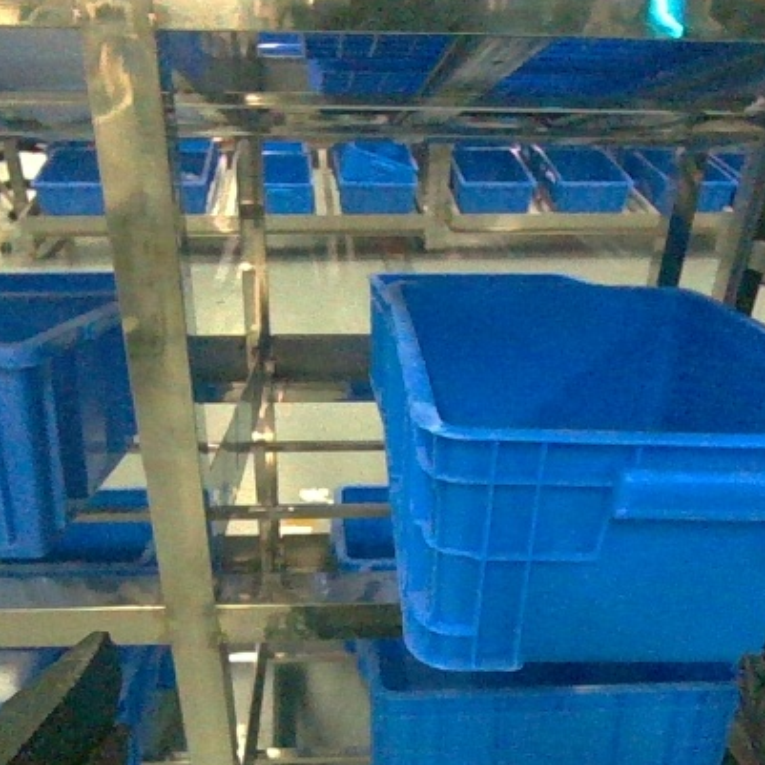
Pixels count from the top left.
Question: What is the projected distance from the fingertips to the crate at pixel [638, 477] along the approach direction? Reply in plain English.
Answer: 10.8 in along the approach axis.

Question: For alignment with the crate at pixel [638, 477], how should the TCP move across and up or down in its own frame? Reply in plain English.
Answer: It's 5.3 in to the right and 5.6 in down.

